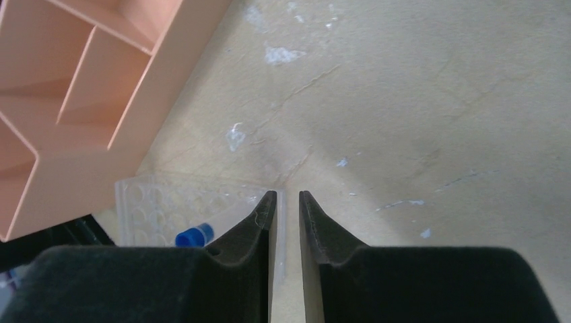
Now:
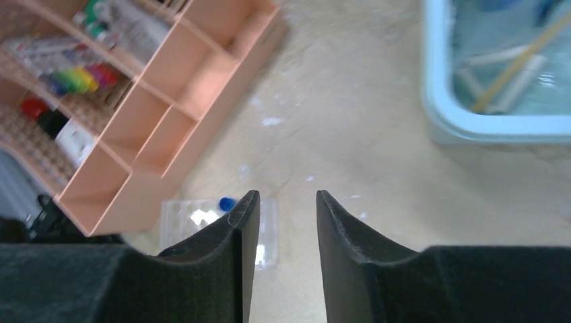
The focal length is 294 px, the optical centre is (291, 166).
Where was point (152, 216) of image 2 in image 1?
[112, 192]
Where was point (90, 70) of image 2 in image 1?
out of view
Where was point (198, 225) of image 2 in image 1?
[175, 210]
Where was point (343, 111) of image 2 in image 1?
[415, 43]
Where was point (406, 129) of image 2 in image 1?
[542, 89]
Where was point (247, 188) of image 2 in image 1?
[241, 166]
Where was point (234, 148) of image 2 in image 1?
[221, 99]
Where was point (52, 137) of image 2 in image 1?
out of view
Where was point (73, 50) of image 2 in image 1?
out of view
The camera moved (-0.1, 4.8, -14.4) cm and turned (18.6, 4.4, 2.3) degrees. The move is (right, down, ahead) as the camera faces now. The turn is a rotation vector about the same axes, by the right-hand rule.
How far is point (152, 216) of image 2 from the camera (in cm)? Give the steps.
In image 1: (112, 192)
Lens distortion: small
With the camera's turn undone = (112, 192) rotated by (-18.6, -4.4, -2.3) degrees = (64, 309)
Shift in y = 309 - 216 = 93 px
Pixels from centre = 309 - 166 = 143 px
Depth = (focal length · move down - pixels from centre · move ahead) / shift = (294 · 4.8 - 143 · (-14.4)) / 93 = (1411.2 - (-2059.2)) / 93 = 3470.4 / 93 = 37.3 cm
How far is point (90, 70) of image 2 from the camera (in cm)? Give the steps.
In image 1: out of view, so can't triangulate
Depth by eye ≈ 39.3 cm
